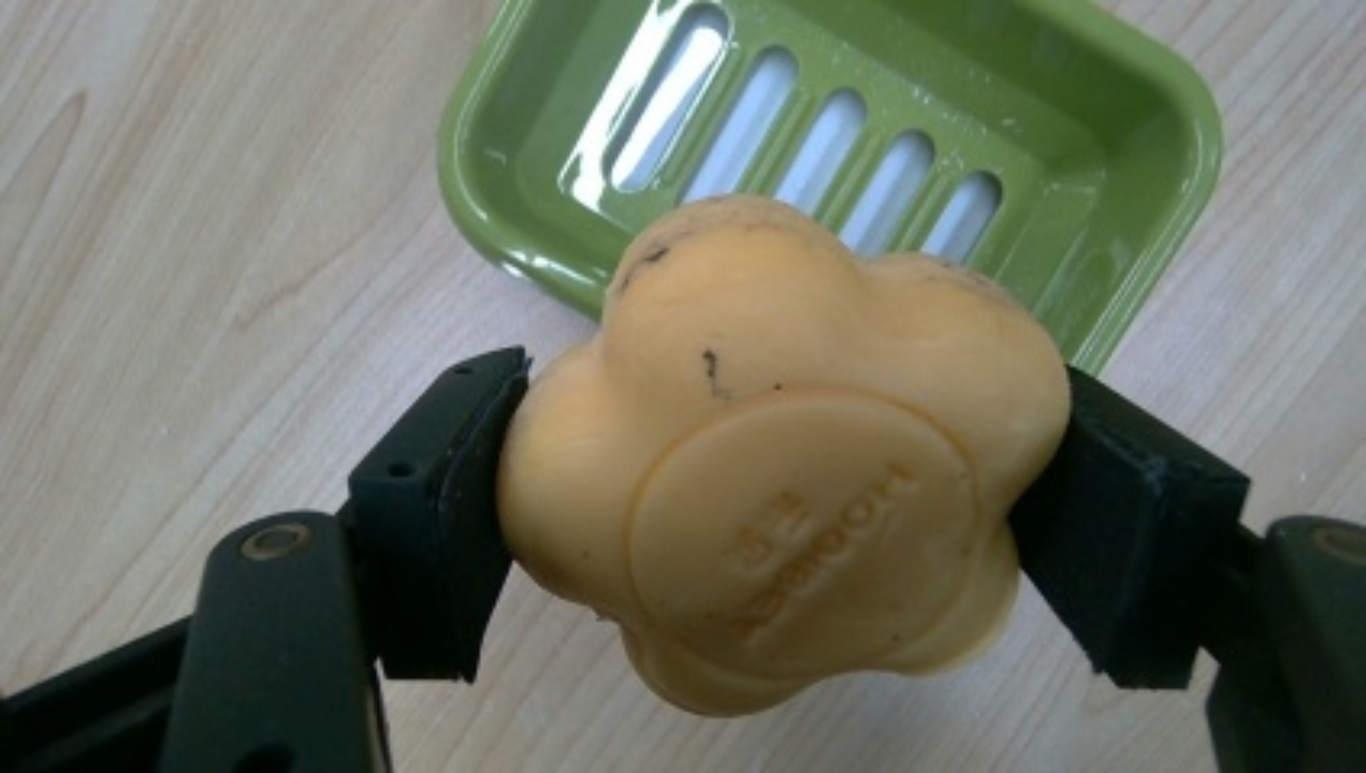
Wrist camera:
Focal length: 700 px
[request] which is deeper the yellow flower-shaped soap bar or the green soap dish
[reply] the green soap dish
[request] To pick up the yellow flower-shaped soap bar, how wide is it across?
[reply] roughly 6.1 cm
